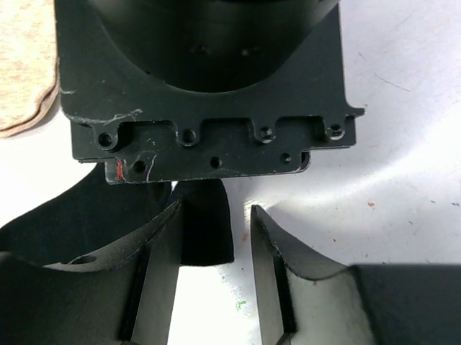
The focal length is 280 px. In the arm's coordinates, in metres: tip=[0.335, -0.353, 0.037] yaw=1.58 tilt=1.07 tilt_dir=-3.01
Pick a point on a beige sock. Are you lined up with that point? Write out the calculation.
Beige sock: at (29, 89)
Going straight down, the gripper lands at: (224, 209)
Offset right in the picture ≈ -0.160 m
Offset up in the picture ≈ 0.093 m
Picture right, in the arm's axes = (cos(yaw), sin(yaw)) = (cos(1.58), sin(1.58)) = (-0.009, 1.000)
Picture up, in the arm's axes = (-sin(yaw), cos(yaw)) = (-1.000, -0.009)
Move = offset right × picture right + offset up × picture up = -0.160 × (-0.009, 1.000) + 0.093 × (-1.000, -0.009) = (-0.092, -0.161) m
Goal = tip + move = (0.335, -0.353) + (-0.092, -0.161) = (0.243, -0.514) m
Length of the move = √((-0.092)² + (-0.161)²) = 0.185 m
Lined up (within 0.02 m)? 0.185 ≥ 0.02, so no
